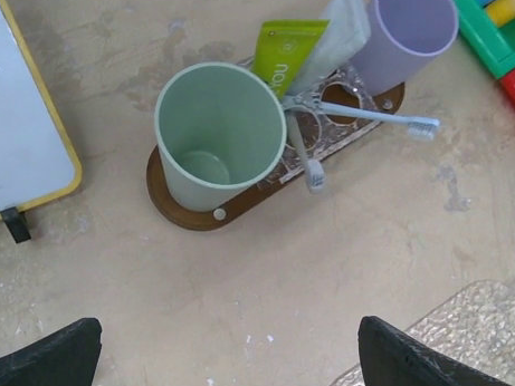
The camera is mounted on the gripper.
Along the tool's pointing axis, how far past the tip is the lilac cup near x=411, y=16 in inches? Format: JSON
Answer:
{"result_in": 13.5}
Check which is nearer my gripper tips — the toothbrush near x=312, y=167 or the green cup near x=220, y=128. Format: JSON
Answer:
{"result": "toothbrush"}
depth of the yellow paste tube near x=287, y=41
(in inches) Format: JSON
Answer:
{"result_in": 11.6}
